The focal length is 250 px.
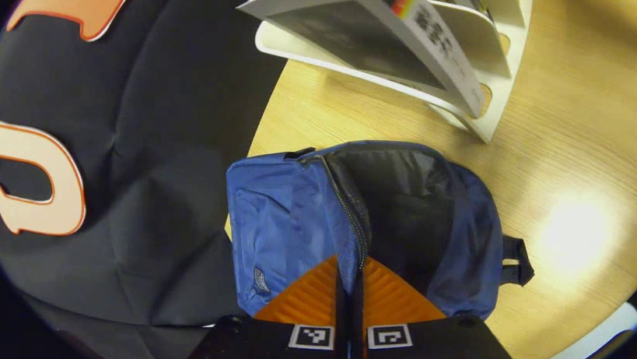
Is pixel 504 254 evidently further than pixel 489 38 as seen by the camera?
Yes

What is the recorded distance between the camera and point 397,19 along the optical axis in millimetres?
112

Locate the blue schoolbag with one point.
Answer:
(310,220)

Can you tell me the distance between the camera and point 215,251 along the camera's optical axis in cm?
69.0

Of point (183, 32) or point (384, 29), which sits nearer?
point (384, 29)

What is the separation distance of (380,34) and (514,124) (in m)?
0.175

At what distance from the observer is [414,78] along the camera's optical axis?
0.687ft

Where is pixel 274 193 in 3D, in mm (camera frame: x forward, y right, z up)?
(375, -68, -25)

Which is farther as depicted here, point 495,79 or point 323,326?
point 495,79

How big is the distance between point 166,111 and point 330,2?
38.3 cm

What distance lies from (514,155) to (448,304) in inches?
6.94

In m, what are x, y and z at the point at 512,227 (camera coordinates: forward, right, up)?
(0.198, 0.200, -0.064)

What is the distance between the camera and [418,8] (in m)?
0.108

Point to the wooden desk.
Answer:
[590, 127]

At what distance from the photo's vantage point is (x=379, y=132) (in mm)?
326

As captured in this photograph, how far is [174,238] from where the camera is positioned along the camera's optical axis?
1.848 feet

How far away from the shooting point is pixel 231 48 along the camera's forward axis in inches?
15.15

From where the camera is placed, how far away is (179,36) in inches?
11.83

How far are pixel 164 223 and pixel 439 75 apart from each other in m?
0.634
